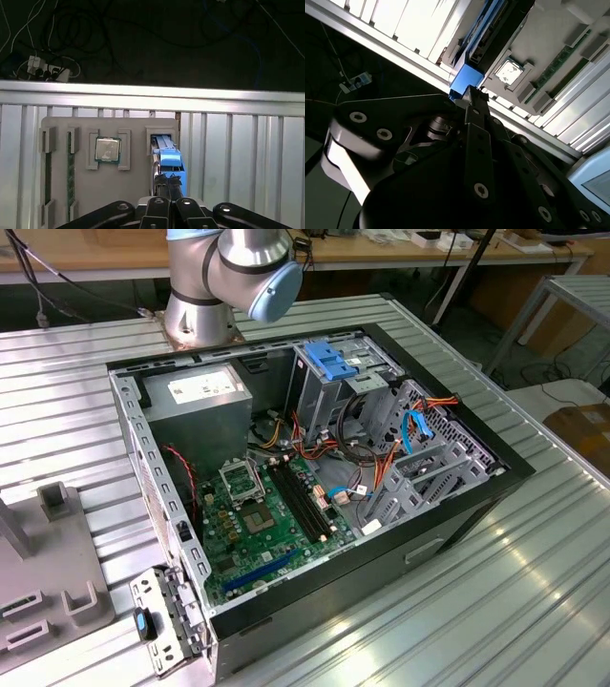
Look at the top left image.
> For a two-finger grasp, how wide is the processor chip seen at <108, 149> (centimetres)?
3.6 cm
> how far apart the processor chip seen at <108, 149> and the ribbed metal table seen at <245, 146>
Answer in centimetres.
20.9 cm
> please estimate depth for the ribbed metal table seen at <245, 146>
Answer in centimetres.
33.4 cm
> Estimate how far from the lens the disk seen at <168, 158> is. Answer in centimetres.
18.4 cm
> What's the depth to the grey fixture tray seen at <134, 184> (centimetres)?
32.4 cm
